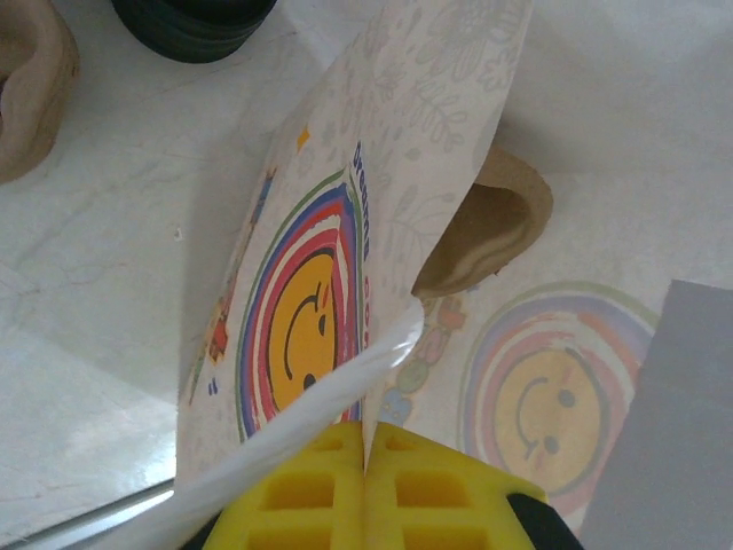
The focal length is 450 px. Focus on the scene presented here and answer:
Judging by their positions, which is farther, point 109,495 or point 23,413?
point 109,495

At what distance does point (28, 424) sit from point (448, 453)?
31.1cm

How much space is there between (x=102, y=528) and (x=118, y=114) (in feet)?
0.903

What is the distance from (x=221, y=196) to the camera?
1.004 feet

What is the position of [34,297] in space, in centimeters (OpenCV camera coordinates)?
(-20.0, 1.3, 27.4)

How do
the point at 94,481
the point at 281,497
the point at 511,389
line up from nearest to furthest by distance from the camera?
the point at 281,497 → the point at 511,389 → the point at 94,481

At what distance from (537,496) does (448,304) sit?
0.195 metres

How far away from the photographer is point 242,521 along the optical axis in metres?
0.057

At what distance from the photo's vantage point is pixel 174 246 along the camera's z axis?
0.299 meters

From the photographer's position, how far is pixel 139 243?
0.292m

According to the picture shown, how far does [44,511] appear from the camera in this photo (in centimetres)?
28.9

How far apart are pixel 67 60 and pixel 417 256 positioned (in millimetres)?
225

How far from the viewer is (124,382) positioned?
0.298m

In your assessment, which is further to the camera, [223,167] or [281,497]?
[223,167]

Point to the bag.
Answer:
(300,327)

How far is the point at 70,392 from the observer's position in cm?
28.7

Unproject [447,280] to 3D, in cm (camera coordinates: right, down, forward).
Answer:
(4.7, 0.2, 24.4)

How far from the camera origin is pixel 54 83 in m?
0.210
